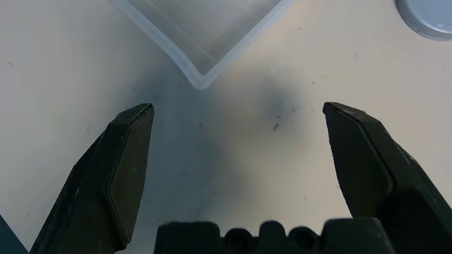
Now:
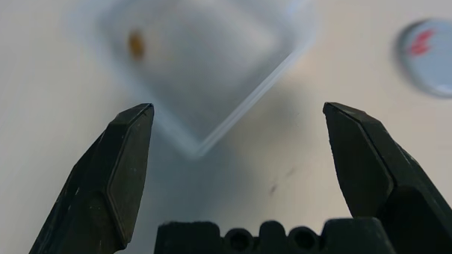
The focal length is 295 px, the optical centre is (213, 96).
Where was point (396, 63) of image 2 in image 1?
[394, 6]
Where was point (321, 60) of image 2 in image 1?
[321, 1]
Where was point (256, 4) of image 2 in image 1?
out of view
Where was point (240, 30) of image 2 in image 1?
out of view
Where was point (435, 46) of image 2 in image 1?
out of view
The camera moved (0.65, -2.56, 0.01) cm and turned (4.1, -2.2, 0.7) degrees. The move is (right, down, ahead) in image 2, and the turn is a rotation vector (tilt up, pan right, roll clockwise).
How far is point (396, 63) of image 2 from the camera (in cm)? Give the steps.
Match in image 1: (394, 6)
Lens distortion: small
Corrected for the turn = (394, 6) rotated by (-4.1, 2.2, -0.7) degrees = (405, 24)
Parallax in y = 24 - 63 = -39 px
Pixels from centre = 24 - 96 = -72 px
Depth = (focal length · move down - pixels from centre · move ahead) / parallax = (295 · (-2.56) - (-72) · 0.01) / (-39) = (-755.2 - (-0.72)) / (-39) = -754.48 / (-39) = 19.3 cm
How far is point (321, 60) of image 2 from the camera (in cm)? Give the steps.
Match in image 1: (321, 1)
Lens distortion: small
Corrected for the turn = (321, 1) rotated by (-4.1, 2.2, -0.7) degrees = (331, 21)
Parallax in y = 21 - 60 = -39 px
Pixels from centre = 21 - 96 = -75 px
Depth = (focal length · move down - pixels from centre · move ahead) / parallax = (295 · (-2.56) - (-75) · 0.01) / (-39) = (-755.2 - (-0.75)) / (-39) = -754.45 / (-39) = 19.3 cm
